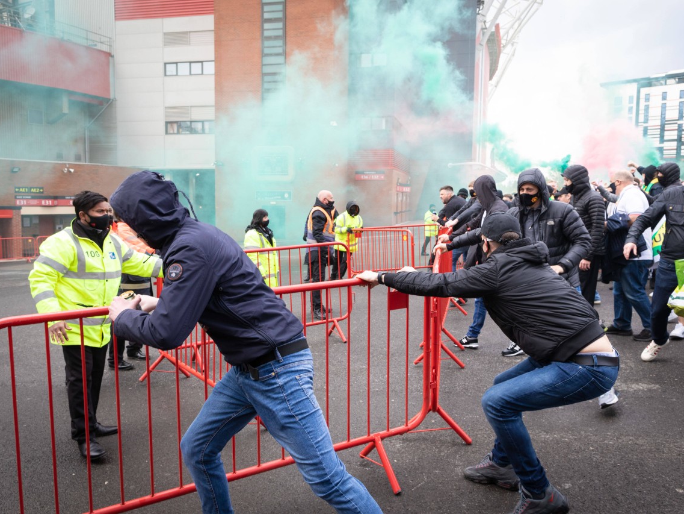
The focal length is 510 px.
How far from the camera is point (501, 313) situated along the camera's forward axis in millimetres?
2712

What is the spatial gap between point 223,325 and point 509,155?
40.9m

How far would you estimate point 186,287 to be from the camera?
6.29ft

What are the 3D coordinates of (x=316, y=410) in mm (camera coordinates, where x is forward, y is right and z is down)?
(2153, -106, 649)

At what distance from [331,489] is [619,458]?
2266 millimetres

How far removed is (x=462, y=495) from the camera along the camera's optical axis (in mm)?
2948

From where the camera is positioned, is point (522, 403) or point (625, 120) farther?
point (625, 120)

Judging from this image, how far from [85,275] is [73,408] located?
91 centimetres

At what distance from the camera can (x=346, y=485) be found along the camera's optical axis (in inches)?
82.9

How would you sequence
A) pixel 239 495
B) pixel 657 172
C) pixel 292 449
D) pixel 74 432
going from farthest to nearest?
pixel 657 172 > pixel 74 432 > pixel 239 495 > pixel 292 449

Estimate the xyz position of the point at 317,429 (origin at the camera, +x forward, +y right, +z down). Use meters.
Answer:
(2.12, -0.10, 0.72)

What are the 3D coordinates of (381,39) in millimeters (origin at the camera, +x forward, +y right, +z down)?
(26384, 2078, -11316)

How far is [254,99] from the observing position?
2762cm

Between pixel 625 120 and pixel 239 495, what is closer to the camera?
pixel 239 495

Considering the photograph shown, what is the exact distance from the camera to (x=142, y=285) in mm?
5631

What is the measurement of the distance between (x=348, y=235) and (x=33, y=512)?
6458mm

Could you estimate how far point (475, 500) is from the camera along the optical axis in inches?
114

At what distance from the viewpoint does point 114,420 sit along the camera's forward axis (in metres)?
4.18

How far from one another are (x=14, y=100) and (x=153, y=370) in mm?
28724

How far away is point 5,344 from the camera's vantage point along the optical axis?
6.42 m

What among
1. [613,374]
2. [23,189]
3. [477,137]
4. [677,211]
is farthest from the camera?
[477,137]

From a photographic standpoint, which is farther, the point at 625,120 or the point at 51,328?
the point at 625,120

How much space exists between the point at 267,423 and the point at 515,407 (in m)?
1.30
